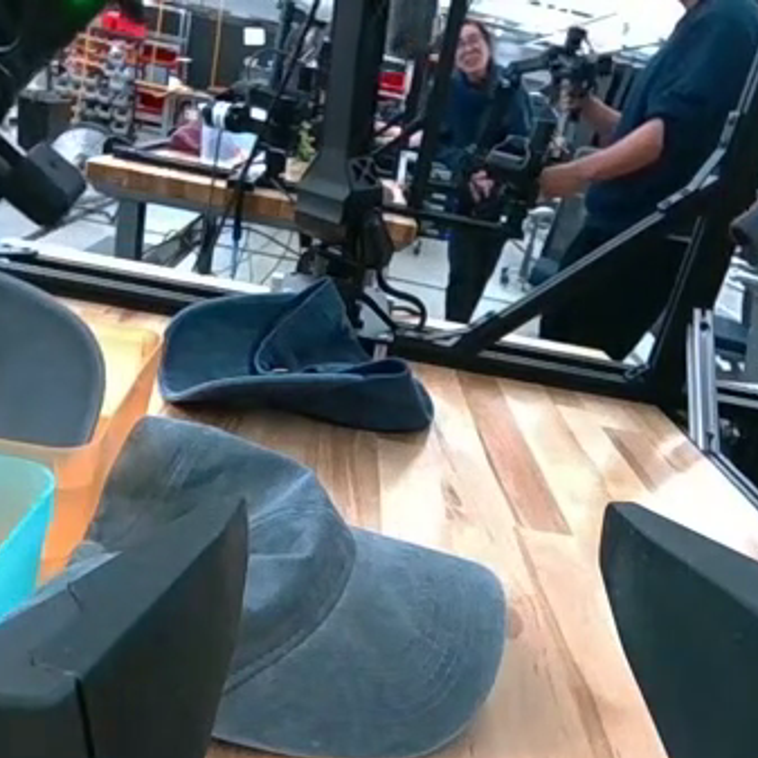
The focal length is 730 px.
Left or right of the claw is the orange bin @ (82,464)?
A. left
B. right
A. left
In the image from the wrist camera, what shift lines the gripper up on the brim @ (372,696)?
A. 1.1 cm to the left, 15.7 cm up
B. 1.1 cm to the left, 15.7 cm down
B. 1.1 cm to the left, 15.7 cm down
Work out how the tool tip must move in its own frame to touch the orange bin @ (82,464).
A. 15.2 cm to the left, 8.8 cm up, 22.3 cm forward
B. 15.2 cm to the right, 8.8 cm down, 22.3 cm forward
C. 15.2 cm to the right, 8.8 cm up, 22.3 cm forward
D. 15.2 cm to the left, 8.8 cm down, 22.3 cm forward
D. 15.2 cm to the left, 8.8 cm down, 22.3 cm forward
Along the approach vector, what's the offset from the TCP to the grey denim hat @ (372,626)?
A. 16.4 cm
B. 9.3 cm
A. 16.4 cm
